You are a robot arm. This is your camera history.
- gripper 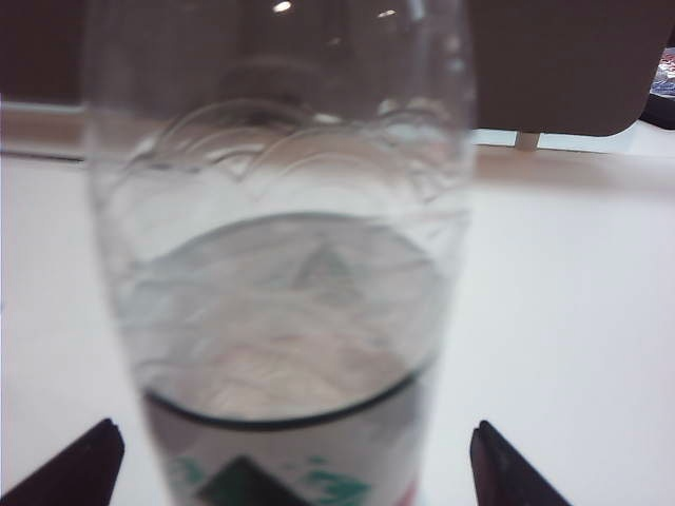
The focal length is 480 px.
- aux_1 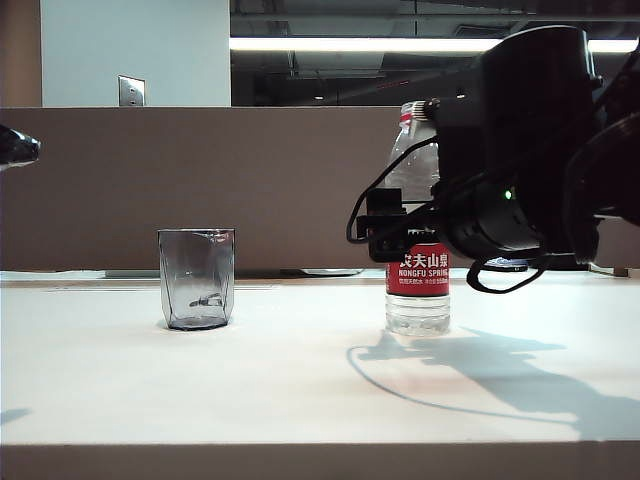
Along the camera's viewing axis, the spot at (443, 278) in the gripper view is 30.8 cm out.
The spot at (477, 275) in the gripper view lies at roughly 31.6 cm from the camera.
